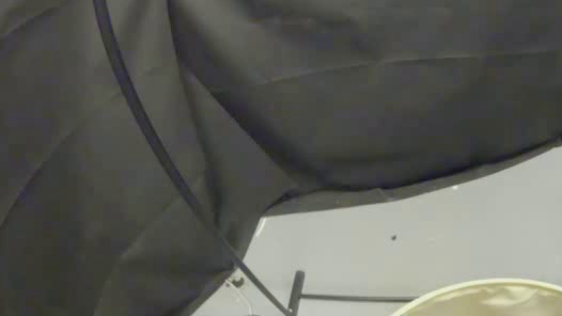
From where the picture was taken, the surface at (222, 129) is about 114.5 cm away.
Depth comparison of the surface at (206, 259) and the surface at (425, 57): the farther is the surface at (206, 259).
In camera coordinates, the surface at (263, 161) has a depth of 125.1 cm.
